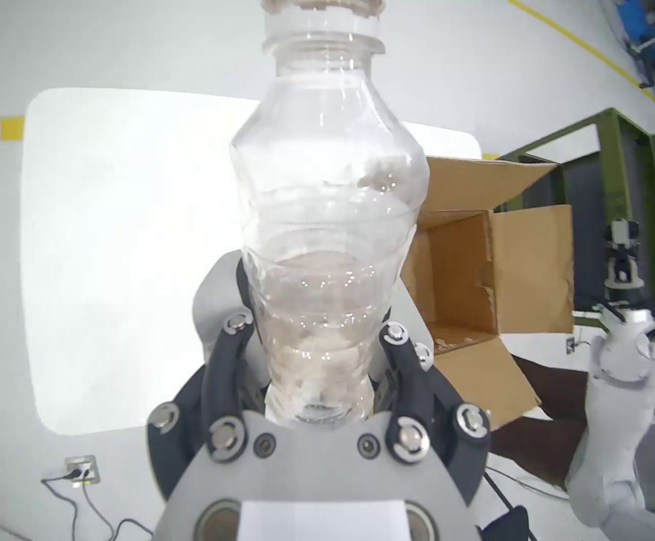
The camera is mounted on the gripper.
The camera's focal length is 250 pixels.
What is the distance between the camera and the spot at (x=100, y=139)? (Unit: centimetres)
That's 39.2 cm.
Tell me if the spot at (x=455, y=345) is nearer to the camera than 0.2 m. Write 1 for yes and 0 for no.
0
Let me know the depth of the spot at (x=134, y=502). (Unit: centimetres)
Somewhere near 60.1 cm.
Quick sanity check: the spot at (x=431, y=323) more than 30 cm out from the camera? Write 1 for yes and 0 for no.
1
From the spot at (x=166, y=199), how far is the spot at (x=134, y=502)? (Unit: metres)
That's roughly 0.814 m.
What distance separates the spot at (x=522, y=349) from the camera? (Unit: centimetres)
The camera is 157.3 cm from the spot at (x=522, y=349).
